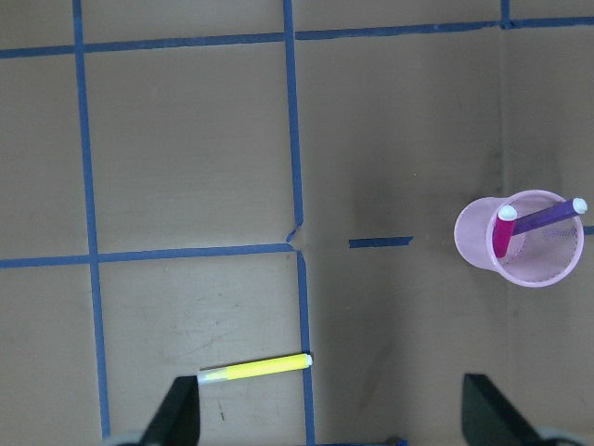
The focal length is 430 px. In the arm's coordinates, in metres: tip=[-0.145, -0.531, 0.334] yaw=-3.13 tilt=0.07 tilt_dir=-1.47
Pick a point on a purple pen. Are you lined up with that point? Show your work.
Purple pen: pixel (572, 208)
Where the gripper would land: (312, 264)
Gap right in the image ≈ 0.227 m
Gap up in the image ≈ 0.061 m
Image right, in the arm's axes = (cos(yaw), sin(yaw)) = (cos(-3.13), sin(-3.13)) = (-1.000, -0.012)
Image up, in the arm's axes = (-sin(yaw), cos(yaw)) = (0.012, -1.000)
Move = gap right × image right + gap up × image up = 0.227 × (-1.000, -0.012) + 0.061 × (0.012, -1.000) = (-0.226, -0.064) m
New position = tip + move = (-0.145, -0.531) + (-0.226, -0.064) = (-0.371, -0.595) m
Distance to move = √((-0.226)² + (-0.064)²) = 0.235 m
Lined up (within 0.02 m)? 0.235 ≥ 0.02, so no
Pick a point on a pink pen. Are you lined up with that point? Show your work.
Pink pen: pixel (508, 214)
Where the gripper would land: (312, 264)
Gap right in the image ≈ 0.174 m
Gap up in the image ≈ 0.057 m
Image right, in the arm's axes = (cos(yaw), sin(yaw)) = (cos(-3.13), sin(-3.13)) = (-1.000, -0.012)
Image up, in the arm's axes = (-sin(yaw), cos(yaw)) = (0.012, -1.000)
Move = gap right × image right + gap up × image up = 0.174 × (-1.000, -0.012) + 0.057 × (0.012, -1.000) = (-0.173, -0.059) m
New position = tip + move = (-0.145, -0.531) + (-0.173, -0.059) = (-0.318, -0.590) m
Distance to move = √((-0.173)² + (-0.059)²) = 0.183 m
Lined up (within 0.02 m)? 0.183 ≥ 0.02, so no
